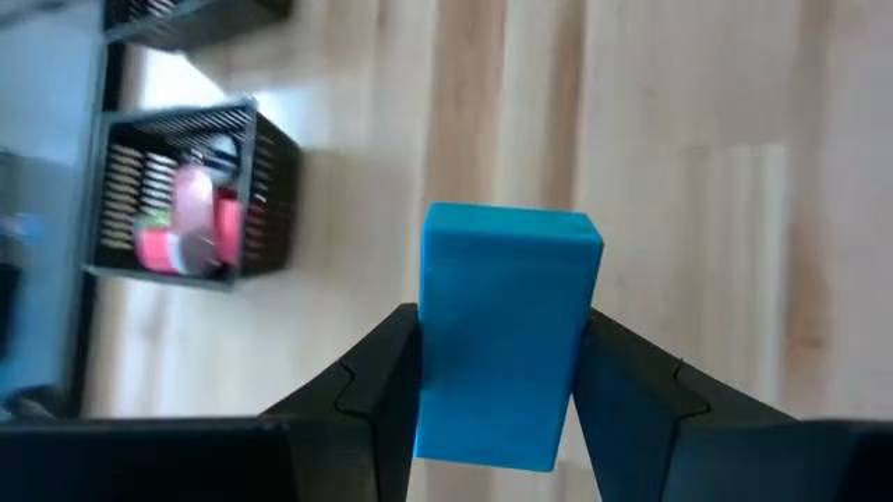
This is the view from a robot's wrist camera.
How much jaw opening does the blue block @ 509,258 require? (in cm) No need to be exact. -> Around 3 cm, I'd say.
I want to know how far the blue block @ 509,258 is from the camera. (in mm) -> 86 mm or so.
